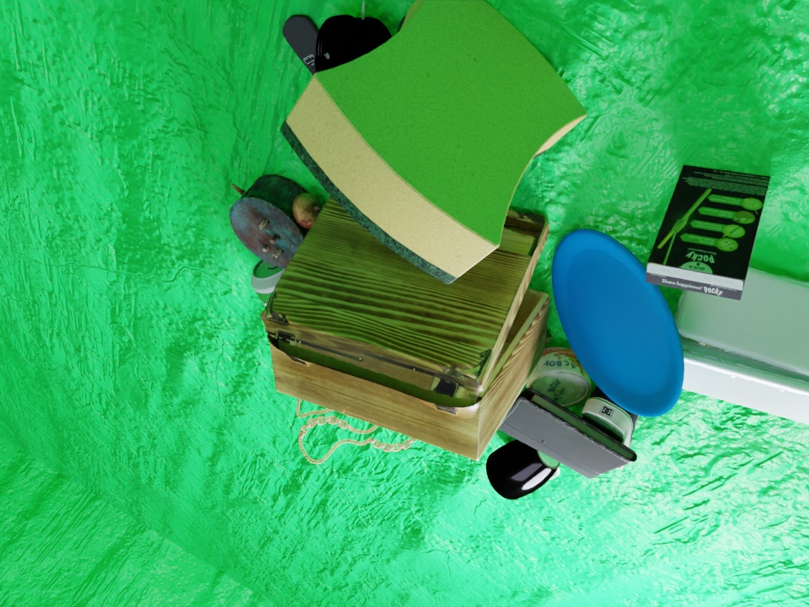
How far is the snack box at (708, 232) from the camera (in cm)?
71.2
